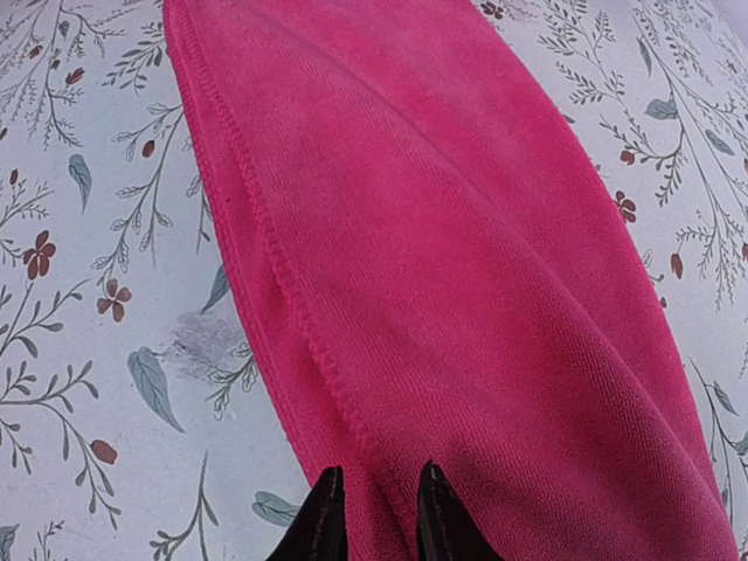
**Need to know: does aligning with the pink towel seen at (448,304) require a leftward move of the jaws?**
nope

**The pink towel seen at (448,304): how far in front of the fingers, along the direction the hand points (millimeters)?**
47

**Up-down offset from the TCP line to the pink towel seen at (448,304), per the wrist camera (millimeters)? Positive means down.**
-26

